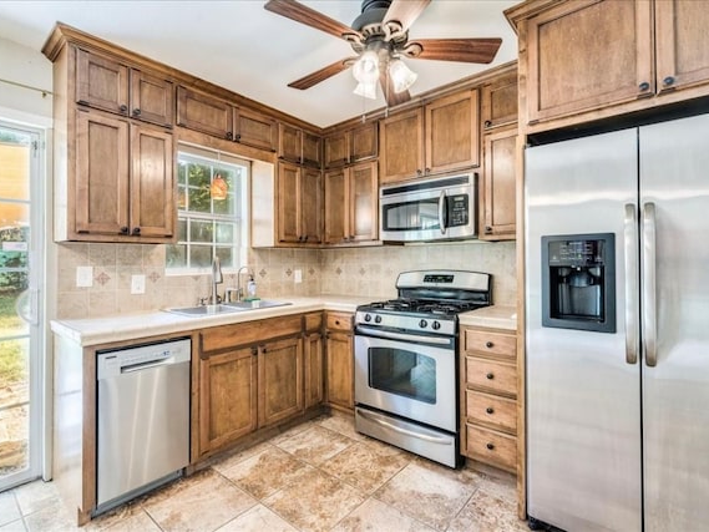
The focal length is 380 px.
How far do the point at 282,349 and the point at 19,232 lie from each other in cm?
174

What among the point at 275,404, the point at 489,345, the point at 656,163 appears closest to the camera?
the point at 656,163

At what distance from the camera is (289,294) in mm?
3621

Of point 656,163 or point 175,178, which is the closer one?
point 656,163

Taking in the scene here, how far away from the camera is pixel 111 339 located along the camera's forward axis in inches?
72.3

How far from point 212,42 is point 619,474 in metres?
2.88

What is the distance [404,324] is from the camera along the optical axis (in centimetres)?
255

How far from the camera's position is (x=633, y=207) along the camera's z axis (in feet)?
5.11

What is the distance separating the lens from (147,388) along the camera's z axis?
6.50 feet

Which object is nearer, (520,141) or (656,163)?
(656,163)

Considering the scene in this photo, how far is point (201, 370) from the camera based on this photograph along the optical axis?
2.24m

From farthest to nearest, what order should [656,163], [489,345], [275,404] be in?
1. [275,404]
2. [489,345]
3. [656,163]

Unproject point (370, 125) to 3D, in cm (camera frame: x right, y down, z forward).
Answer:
(13, -119, 324)

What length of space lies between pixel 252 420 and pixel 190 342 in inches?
30.0

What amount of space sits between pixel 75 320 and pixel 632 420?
9.21ft

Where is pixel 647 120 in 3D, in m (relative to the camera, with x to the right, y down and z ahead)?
(1.29, -0.65, 1.74)

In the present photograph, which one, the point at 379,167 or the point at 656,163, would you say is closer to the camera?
the point at 656,163

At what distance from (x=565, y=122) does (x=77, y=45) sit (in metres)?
2.53

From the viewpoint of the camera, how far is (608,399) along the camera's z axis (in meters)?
1.63

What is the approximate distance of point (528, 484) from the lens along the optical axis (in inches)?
72.9

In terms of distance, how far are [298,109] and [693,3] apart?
7.73 ft

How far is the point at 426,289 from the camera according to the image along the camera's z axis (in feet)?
10.4

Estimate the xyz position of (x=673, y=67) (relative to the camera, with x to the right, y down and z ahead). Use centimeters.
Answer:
(122, -76, 151)
